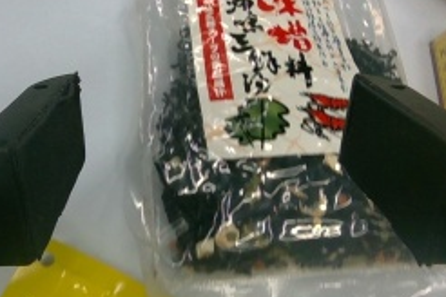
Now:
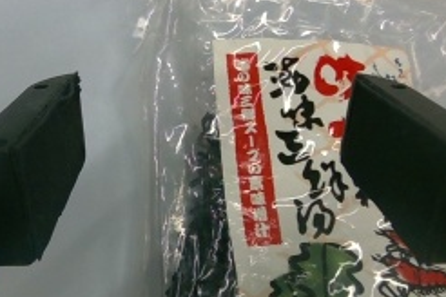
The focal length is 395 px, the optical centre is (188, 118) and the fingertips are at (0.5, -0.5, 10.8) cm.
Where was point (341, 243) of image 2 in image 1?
[275, 98]
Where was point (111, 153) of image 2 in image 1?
[118, 52]
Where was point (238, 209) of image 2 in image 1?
[204, 80]
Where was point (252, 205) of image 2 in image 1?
[214, 77]
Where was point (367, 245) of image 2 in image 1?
[293, 100]
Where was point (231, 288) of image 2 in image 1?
[198, 124]
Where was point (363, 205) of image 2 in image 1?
[291, 77]
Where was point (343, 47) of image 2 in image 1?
out of view
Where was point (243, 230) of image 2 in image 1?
[207, 92]
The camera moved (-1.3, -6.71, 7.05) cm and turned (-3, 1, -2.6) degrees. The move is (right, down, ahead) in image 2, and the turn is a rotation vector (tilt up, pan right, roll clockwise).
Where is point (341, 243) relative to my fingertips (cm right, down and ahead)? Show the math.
Match in image 1: (275, 98)
Lens distortion: small
Corrected for the turn = (275, 98) rotated by (3, -1, 2.6) degrees = (269, 81)
Parallax in y = 81 - 243 = -162 px
Pixels from centre = 81 - 118 = -37 px
Depth = (focal length × move down - pixels from centre × move ahead) / parallax = (395 × (-6.71) - (-37) × 7.05) / (-162) = (-2650.45 - (-260.85)) / (-162) = -2389.6 / (-162) = 14.8 cm
Right of the camera = (x - centre x) × depth / focal length = (341 - 188) × 14.8 / 395 = 5.7 cm
Down from the camera = (y - centre y) × depth / focal length = (243 - 118) × 14.8 / 395 = 4.7 cm
Offset = (right, down, depth) - fingertips = (5.7, 4.7, 14.8) - (0.5, -0.5, 10.8) = (5.2, 5.2, 4.0) cm
Between the fingers? no
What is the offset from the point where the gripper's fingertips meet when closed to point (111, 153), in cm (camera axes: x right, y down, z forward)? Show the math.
Match in image 1: (118, 52)
Lens distortion: small
Corrected for the turn = (118, 52) rotated by (3, -1, 2.6) degrees = (114, 27)
Parallax in y = 27 - 153 = -126 px
Pixels from centre = 27 - 118 = -91 px
Depth = (focal length × move down - pixels from centre × move ahead) / parallax = (395 × (-6.71) - (-91) × 7.05) / (-126) = (-2650.45 - (-641.55)) / (-126) = -2008.9 / (-126) = 15.9 cm
Right of the camera = (x - centre x) × depth / focal length = (111 - 188) × 15.9 / 395 = -3.1 cm
Down from the camera = (y - centre y) × depth / focal length = (153 - 118) × 15.9 / 395 = 1.4 cm
Offset = (right, down, depth) - fingertips = (-3.1, 1.4, 15.9) - (0.5, -0.5, 10.8) = (-3.6, 1.9, 5.1) cm
Between the fingers? no
